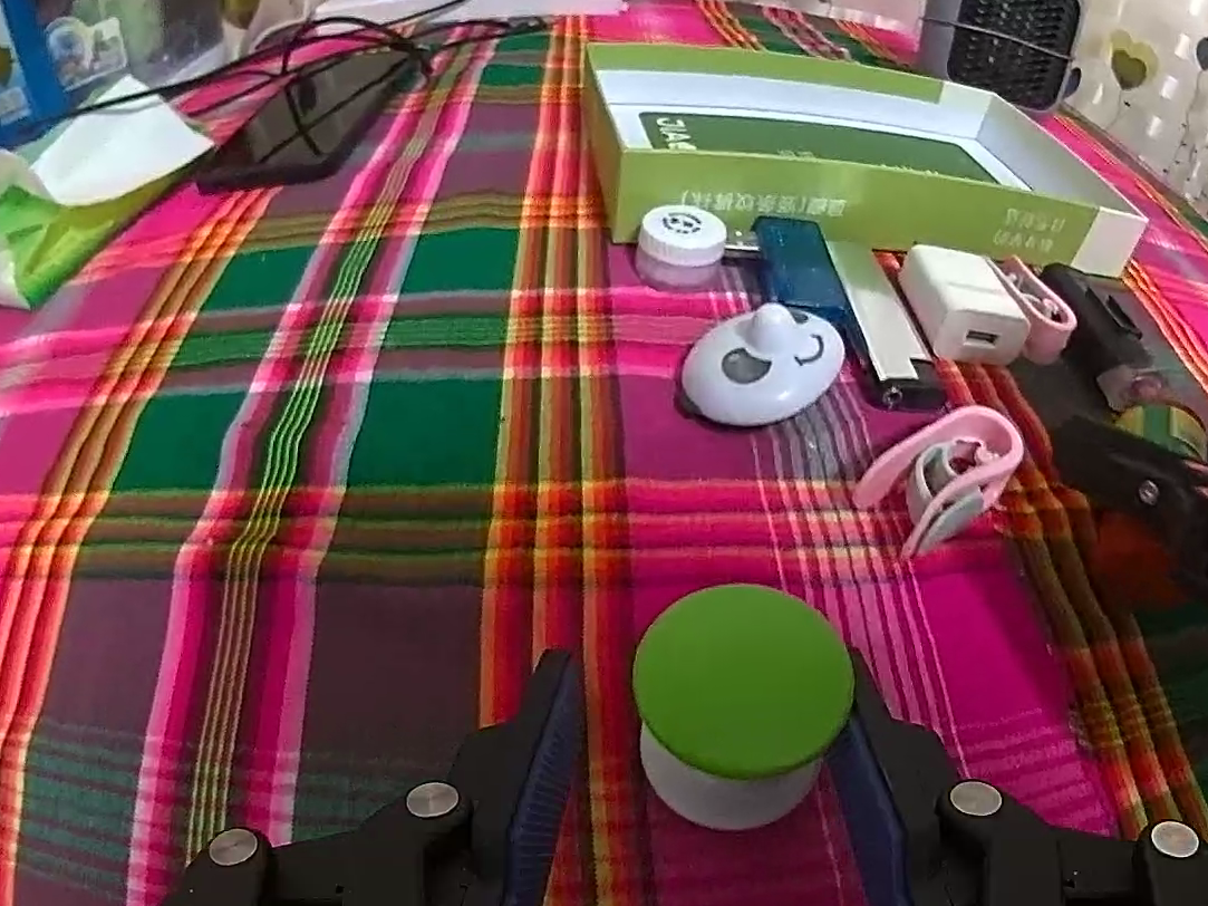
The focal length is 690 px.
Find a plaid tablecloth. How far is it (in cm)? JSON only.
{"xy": [308, 424], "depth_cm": 15.7}
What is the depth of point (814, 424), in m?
0.178
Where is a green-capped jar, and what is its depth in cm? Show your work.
Position in the image: (740, 714)
Edge pixels: (640, 721), (853, 691)
Apparent size = √((853 - 640)² + (721 - 691)²) = 215 px
Real size ≈ 3.1 cm
Distance = focal length × real size / apparent size = 690 × 3.1 / 215 = 9.9 cm
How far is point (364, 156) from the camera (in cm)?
25.3
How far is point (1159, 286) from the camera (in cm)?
27.9
